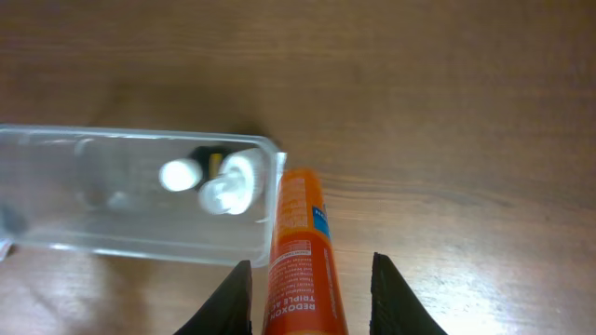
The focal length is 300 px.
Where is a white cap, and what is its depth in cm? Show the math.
Pixel: (181, 172)
Endpoints: (159, 179), (201, 169)
Span in pixels = √((201 - 159)² + (179 - 169)²) = 43 px
Actual span ≈ 4.0 cm
Depth = focal length · actual span / span in pixels = 300 · 4.0 / 43 = 27.9 cm
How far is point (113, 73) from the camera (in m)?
0.402
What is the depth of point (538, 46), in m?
0.341
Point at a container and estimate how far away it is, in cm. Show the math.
Pixel: (88, 203)
Endpoints: (134, 256), (143, 131)
Span in pixels = √((143 - 134)² + (256 - 131)²) = 125 px
Actual span ≈ 18.1 cm
Depth = focal length · actual span / span in pixels = 300 · 18.1 / 125 = 43.4 cm
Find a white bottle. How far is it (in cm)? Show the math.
Pixel: (228, 194)
Endpoints: (220, 169), (256, 198)
Span in pixels = √((256 - 220)² + (198 - 169)²) = 46 px
Actual span ≈ 4.6 cm
Depth = focal length · actual span / span in pixels = 300 · 4.6 / 46 = 30.0 cm
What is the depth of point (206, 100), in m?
0.392
